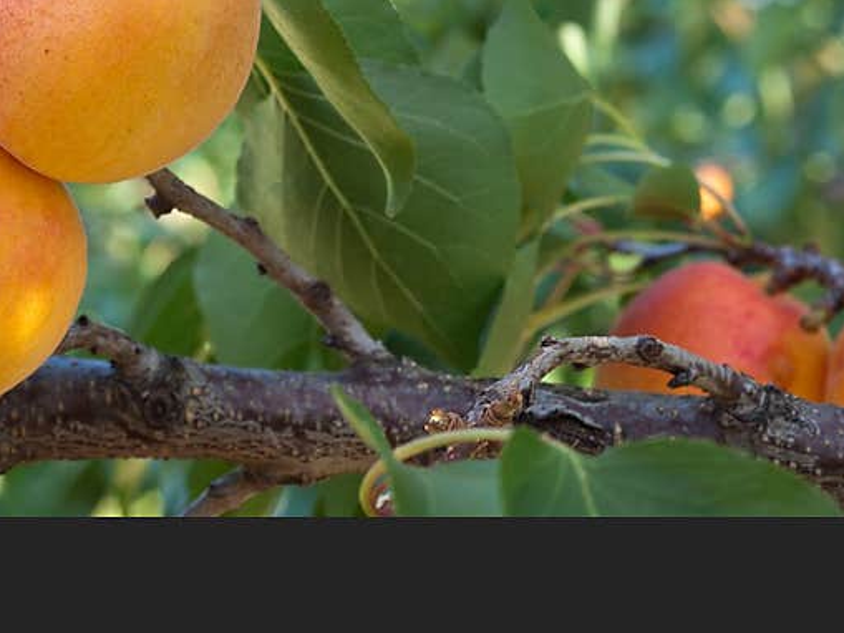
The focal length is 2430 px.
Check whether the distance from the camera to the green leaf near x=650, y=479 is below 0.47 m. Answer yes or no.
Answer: yes
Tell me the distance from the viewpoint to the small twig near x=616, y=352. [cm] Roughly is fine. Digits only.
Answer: 35
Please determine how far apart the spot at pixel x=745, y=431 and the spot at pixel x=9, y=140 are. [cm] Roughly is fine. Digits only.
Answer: 13
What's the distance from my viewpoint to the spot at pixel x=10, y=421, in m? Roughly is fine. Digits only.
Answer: 0.40
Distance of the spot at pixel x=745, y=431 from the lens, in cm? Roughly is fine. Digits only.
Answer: 38
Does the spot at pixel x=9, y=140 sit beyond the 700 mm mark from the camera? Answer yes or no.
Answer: no
